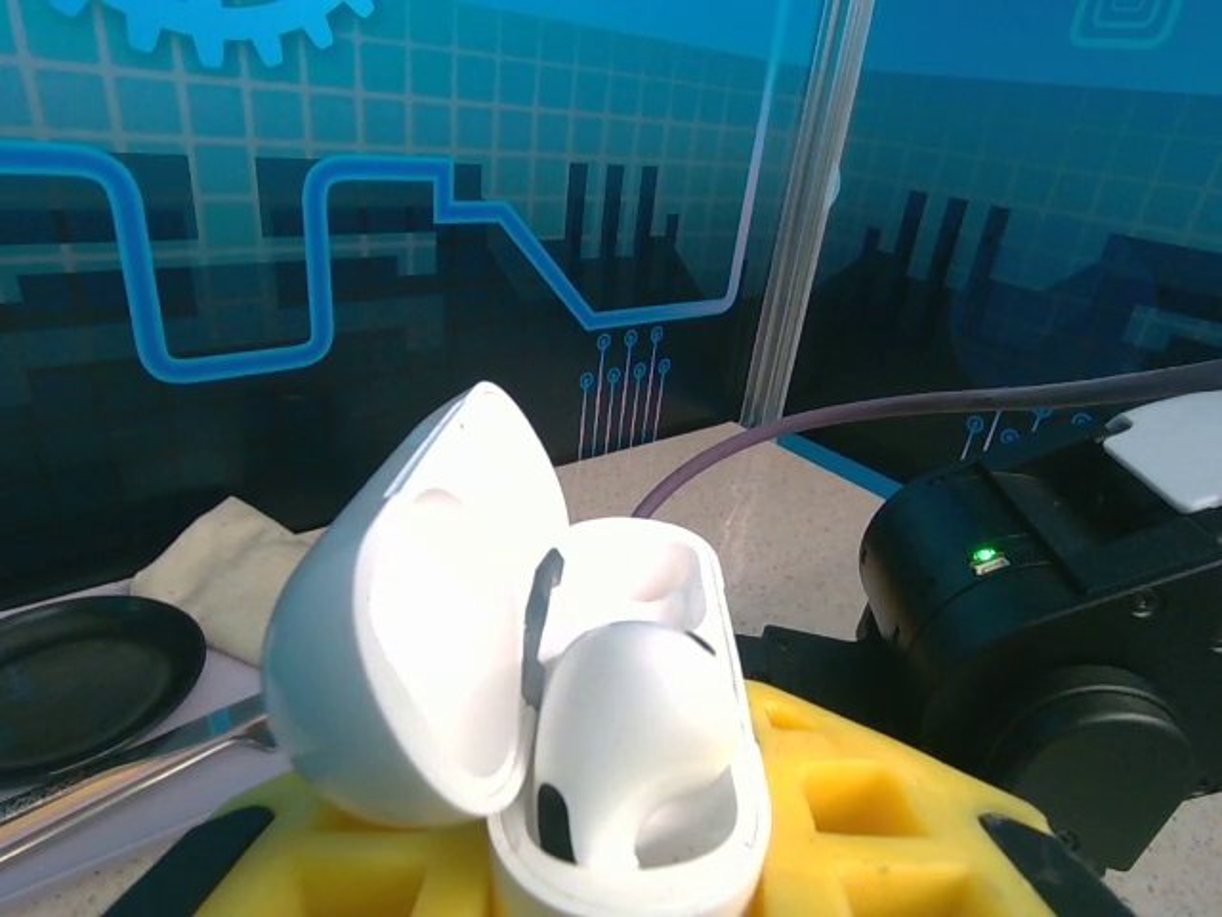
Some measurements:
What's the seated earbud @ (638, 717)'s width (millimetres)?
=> 16
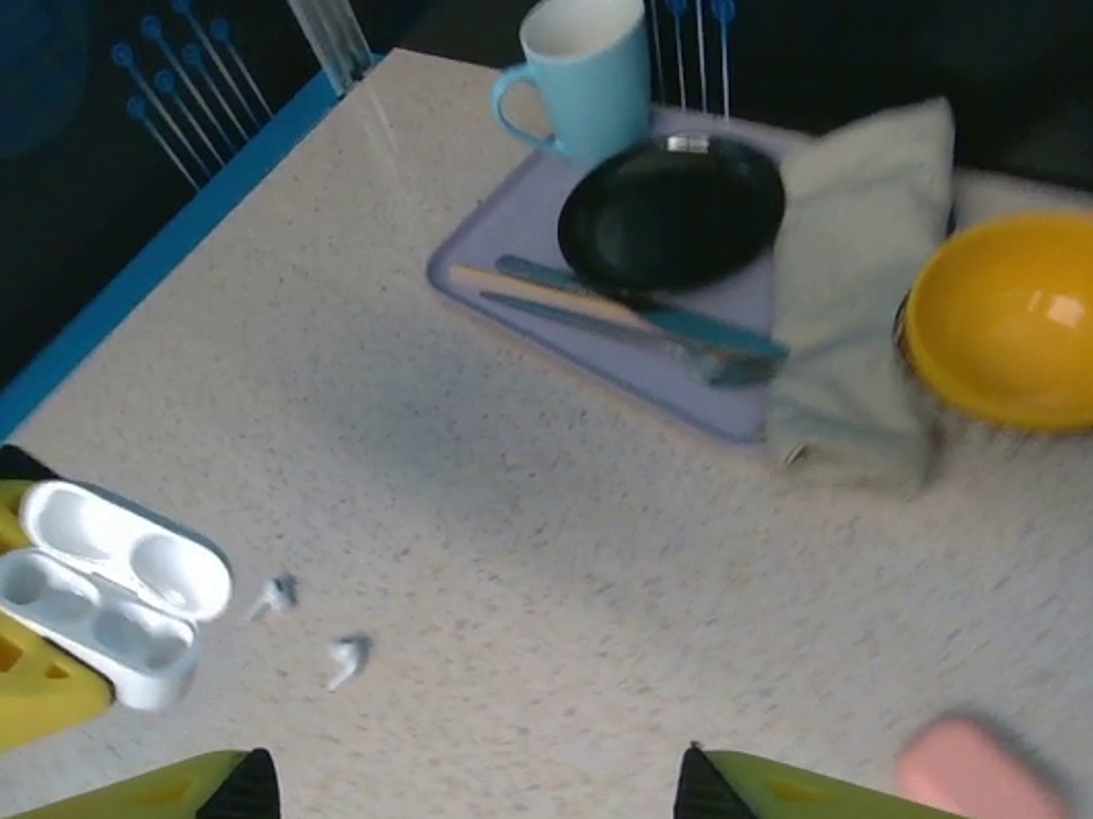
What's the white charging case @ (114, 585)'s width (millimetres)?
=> 54
